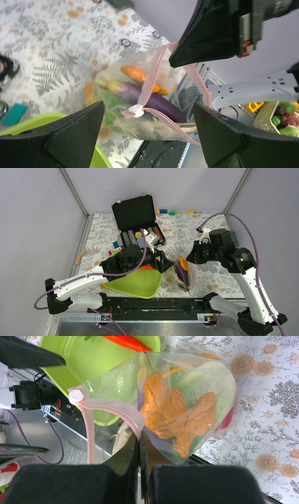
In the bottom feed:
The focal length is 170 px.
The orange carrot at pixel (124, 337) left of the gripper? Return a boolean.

True

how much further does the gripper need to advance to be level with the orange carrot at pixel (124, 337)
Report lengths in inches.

13.8 in

